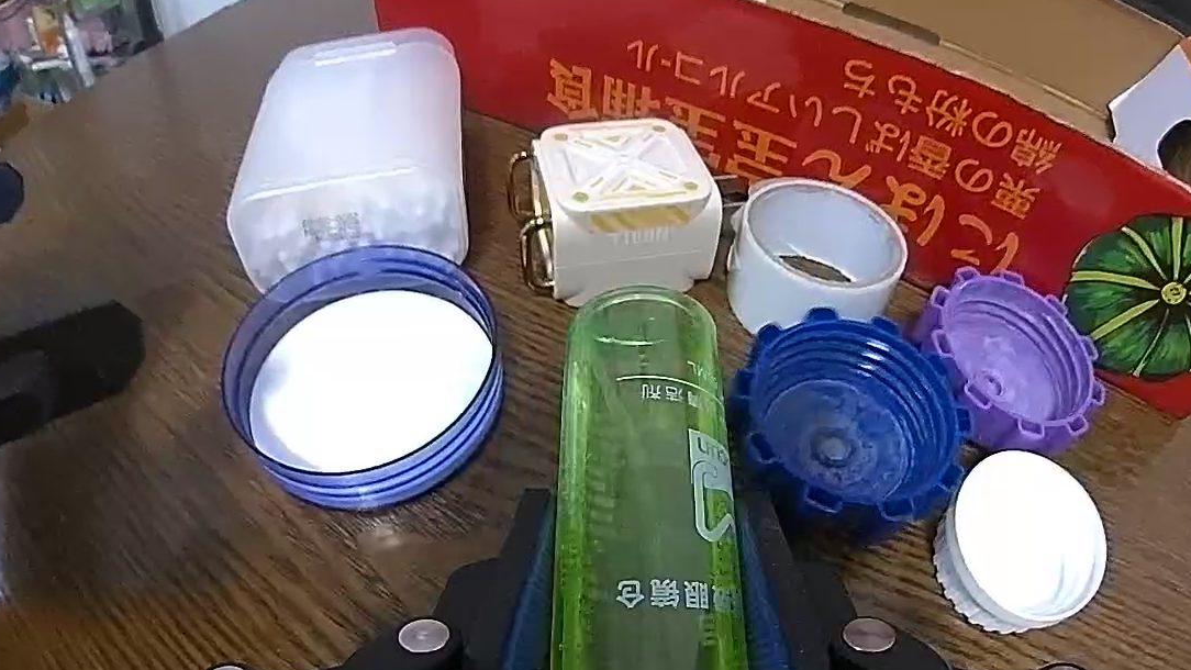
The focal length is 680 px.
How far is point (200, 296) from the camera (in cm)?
16.9
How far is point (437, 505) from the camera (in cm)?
13.5
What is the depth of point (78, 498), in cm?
12.1
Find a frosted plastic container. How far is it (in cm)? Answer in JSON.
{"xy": [355, 153], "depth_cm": 15.6}
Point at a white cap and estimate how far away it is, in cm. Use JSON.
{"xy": [1019, 543], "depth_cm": 12.0}
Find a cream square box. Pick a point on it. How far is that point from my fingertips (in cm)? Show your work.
Where the fingertips would meet: at (651, 517), depth ≈ 12.9 cm
Cream square box: at (629, 207), depth ≈ 15.5 cm
Ahead = object depth - fingertip depth = 15.5 - 12.9 = 2.6 cm
Right of the fingertips ≈ -0.5 cm
Down from the fingertips ≈ -6.5 cm
Distance = √(ahead² + right² + down²) = √(2.6² + (-0.5)² + (-6.5)²) = 7.0 cm
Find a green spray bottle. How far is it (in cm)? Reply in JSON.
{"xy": [649, 522], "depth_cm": 10.1}
